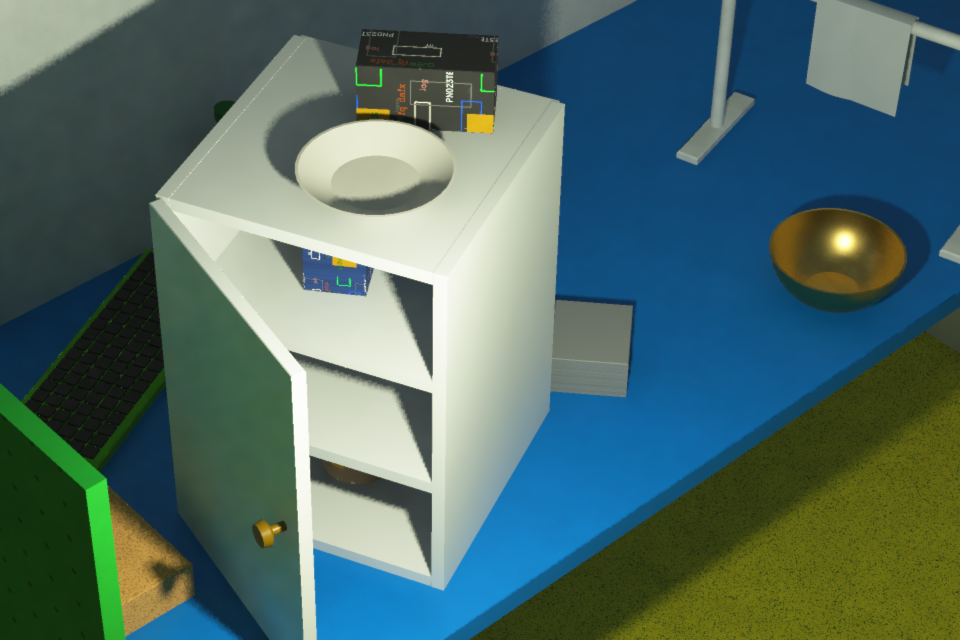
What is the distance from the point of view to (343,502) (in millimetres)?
2503

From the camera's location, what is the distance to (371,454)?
2.365 m

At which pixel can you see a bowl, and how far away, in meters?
(836, 258), 2.835 meters

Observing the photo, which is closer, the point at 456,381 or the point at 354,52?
the point at 456,381

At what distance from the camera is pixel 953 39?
2.762 metres

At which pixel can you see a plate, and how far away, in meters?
[375, 168], 2.271 meters

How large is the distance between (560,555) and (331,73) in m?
0.557

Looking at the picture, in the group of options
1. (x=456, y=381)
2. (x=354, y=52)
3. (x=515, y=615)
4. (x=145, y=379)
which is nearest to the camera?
(x=456, y=381)

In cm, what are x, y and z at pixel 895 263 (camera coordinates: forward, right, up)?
(278.4, 49.3, 6.7)

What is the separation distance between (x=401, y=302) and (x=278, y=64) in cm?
28.6

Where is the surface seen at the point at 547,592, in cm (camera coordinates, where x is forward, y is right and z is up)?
(338.1, 9.7, -39.2)

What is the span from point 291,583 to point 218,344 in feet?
0.798

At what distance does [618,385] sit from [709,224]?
34.3 cm

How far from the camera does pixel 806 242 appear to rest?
111.49 inches

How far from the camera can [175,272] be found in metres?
2.233

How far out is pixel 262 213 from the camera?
7.288ft

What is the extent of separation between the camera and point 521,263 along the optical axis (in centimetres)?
237.2

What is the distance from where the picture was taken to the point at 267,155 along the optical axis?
90.19 inches

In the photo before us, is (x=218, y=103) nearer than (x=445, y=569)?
No
